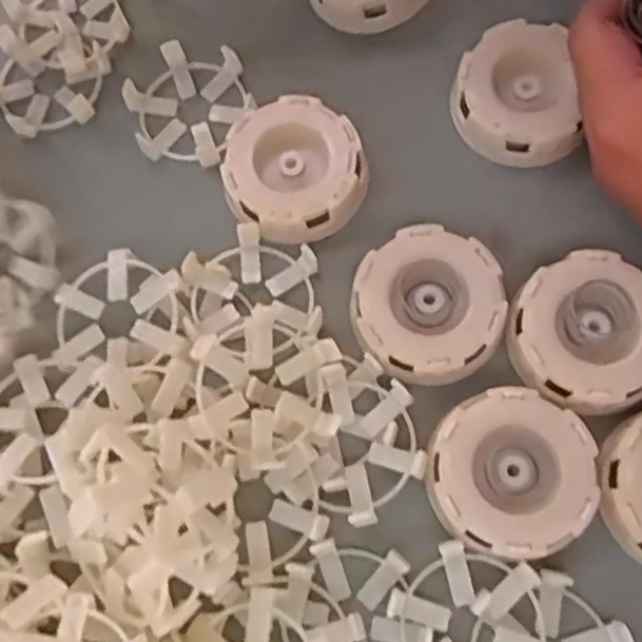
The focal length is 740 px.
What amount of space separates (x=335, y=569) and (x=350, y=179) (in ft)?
0.520

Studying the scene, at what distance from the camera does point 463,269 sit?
0.969 feet

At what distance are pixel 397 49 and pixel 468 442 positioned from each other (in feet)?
0.639

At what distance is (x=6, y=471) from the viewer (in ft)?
0.913

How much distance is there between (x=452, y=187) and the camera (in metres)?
0.330

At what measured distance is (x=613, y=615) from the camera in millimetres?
274

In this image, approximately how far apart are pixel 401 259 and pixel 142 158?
0.450 ft

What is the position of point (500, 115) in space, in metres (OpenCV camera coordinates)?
(0.076, -0.088, 0.310)

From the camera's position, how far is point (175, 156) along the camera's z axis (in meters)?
0.344

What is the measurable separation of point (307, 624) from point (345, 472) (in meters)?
0.057

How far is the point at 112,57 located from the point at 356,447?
0.224 meters

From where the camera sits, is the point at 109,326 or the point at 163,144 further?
the point at 163,144

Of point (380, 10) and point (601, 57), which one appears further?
point (380, 10)

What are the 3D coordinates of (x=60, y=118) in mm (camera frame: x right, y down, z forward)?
(-125, -98, 355)

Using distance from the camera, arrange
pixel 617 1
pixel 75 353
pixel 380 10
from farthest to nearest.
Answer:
pixel 380 10, pixel 75 353, pixel 617 1

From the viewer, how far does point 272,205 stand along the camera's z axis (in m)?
0.310

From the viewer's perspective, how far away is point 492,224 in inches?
12.66

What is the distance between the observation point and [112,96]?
356 millimetres

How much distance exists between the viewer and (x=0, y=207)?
0.322m

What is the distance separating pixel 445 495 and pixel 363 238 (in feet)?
0.387

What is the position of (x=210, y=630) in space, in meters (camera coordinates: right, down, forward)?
(-0.040, 0.111, 0.269)

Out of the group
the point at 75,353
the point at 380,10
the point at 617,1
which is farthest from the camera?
the point at 380,10

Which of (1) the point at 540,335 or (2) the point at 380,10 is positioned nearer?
(1) the point at 540,335
